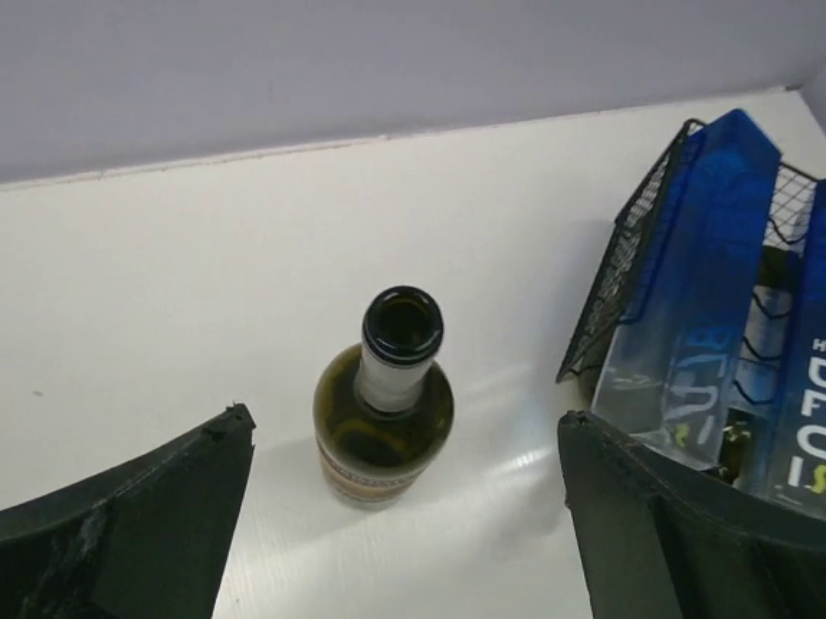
Question: Distance from the end of the fingers to the bottle at (382,399), please.
Answer: 9.1 centimeters.

